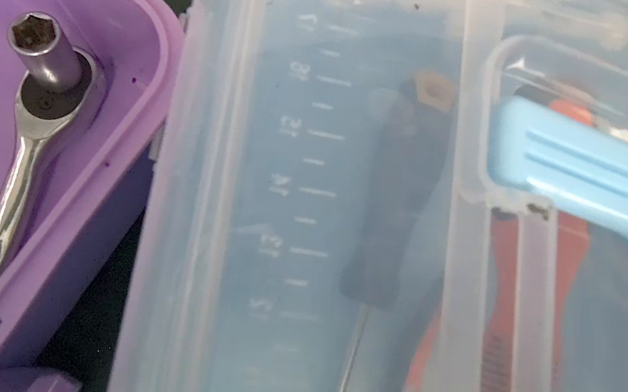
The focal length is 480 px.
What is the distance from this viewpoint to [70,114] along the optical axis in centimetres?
19.4

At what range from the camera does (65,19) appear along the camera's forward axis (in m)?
0.186

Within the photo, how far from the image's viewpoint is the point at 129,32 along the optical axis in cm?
16.4

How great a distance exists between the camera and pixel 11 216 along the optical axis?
0.194 metres

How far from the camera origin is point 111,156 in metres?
0.138

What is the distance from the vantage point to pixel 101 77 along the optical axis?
0.662 feet

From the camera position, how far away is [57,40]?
173 millimetres

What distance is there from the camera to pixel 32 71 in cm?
18.0
